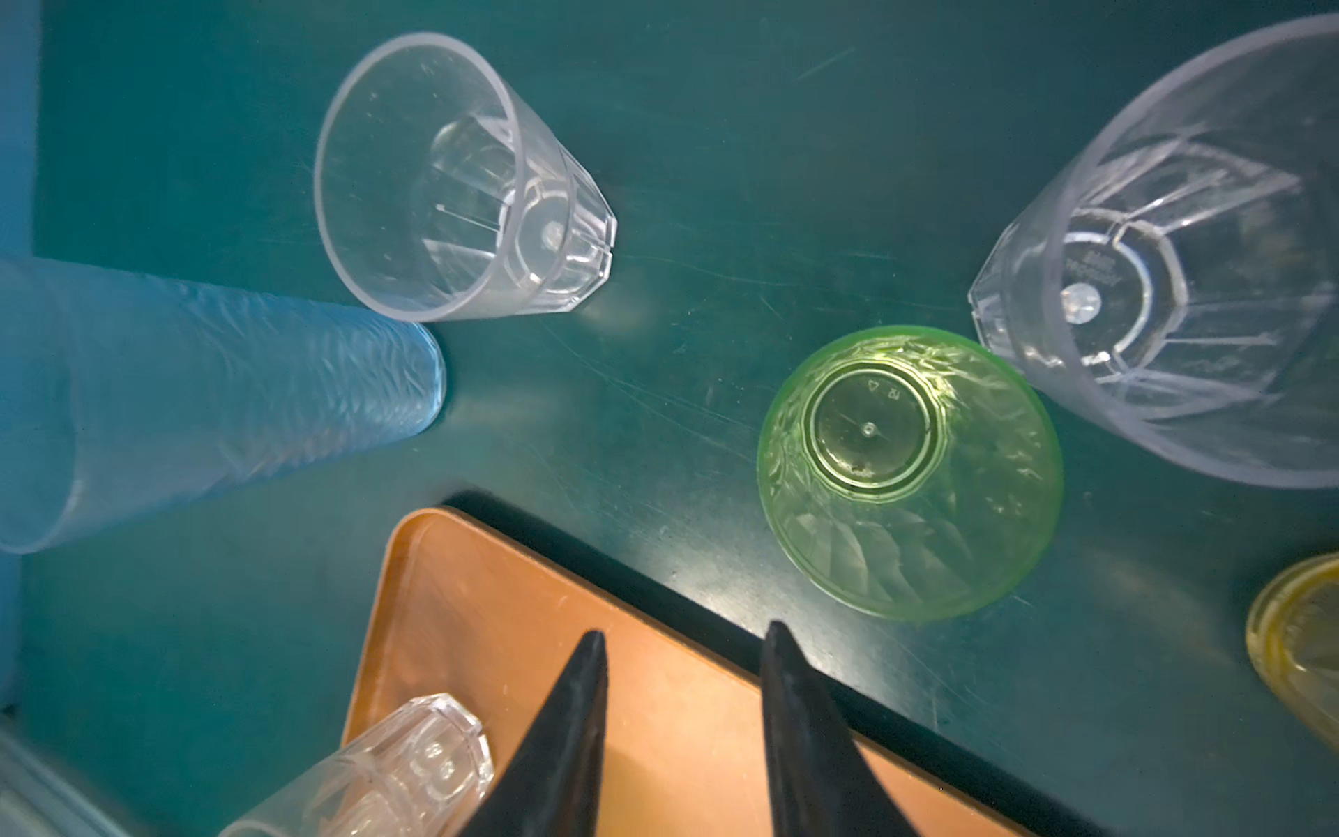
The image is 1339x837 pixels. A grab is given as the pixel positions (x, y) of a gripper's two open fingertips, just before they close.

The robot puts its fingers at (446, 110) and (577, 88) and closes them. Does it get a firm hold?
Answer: No

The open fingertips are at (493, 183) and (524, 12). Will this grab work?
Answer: Yes

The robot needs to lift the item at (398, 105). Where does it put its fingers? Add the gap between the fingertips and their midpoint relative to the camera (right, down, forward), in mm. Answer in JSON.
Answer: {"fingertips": [[475, 341], [536, 81]], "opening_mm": 90, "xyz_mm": [-62, -57, 173]}

